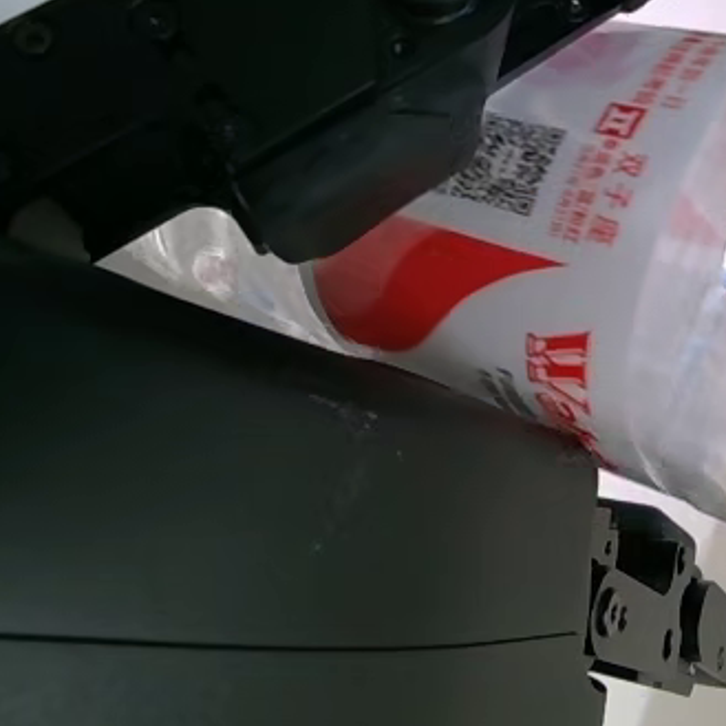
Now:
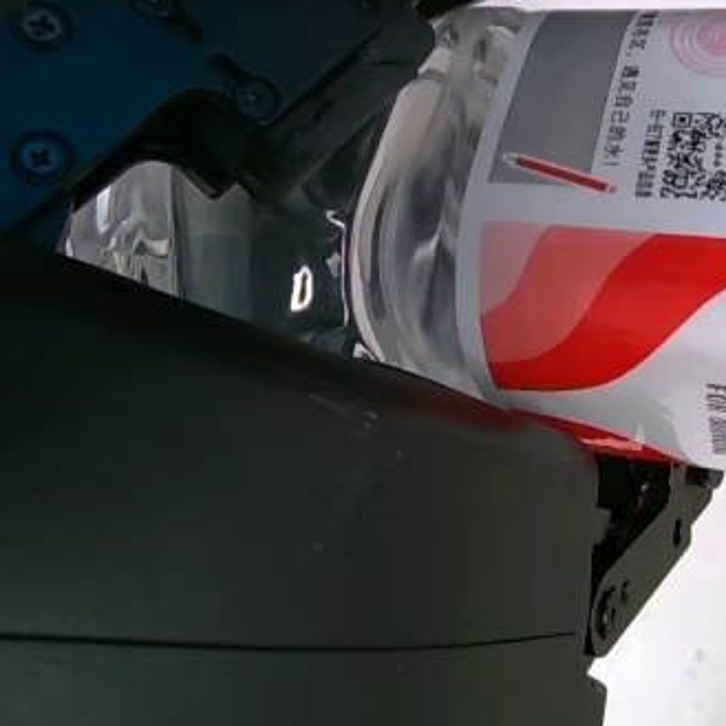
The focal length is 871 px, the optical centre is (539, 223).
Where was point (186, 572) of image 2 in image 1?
on the gripper
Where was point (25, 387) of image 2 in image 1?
on the gripper
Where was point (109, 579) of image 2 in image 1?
on the gripper
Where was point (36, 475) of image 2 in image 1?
on the gripper
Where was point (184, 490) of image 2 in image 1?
on the gripper
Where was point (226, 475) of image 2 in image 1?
on the gripper
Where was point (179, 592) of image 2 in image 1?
on the gripper
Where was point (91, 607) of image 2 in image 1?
on the gripper
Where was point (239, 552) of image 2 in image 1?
on the gripper
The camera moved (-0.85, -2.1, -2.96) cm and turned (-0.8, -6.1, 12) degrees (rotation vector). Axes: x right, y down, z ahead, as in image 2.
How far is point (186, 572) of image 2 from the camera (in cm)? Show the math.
Same point in image 1: it moves with the camera, so can't triangulate
Depth ≈ 5.8 cm
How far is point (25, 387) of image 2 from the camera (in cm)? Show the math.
Same point in image 1: it moves with the camera, so can't triangulate
Depth ≈ 5.1 cm
